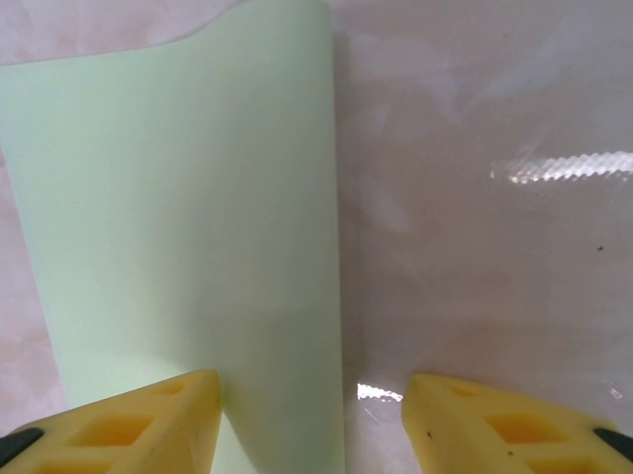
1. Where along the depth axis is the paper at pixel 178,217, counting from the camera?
The image puts the paper at pixel 178,217 at a depth of 3.5 in.
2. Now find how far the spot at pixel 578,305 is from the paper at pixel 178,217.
As the crow flies, the paper at pixel 178,217 to the spot at pixel 578,305 is 3.4 in.
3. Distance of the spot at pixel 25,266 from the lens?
The distance between the lens and the spot at pixel 25,266 is 4.1 in.
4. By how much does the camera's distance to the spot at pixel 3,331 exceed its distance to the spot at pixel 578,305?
Seen from the camera, the spot at pixel 3,331 lies further off than the spot at pixel 578,305 by about 1.4 in.
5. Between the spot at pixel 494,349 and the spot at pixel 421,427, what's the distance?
Straight-line distance, the spot at pixel 494,349 to the spot at pixel 421,427: 0.9 in.
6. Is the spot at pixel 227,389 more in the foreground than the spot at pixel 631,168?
nope
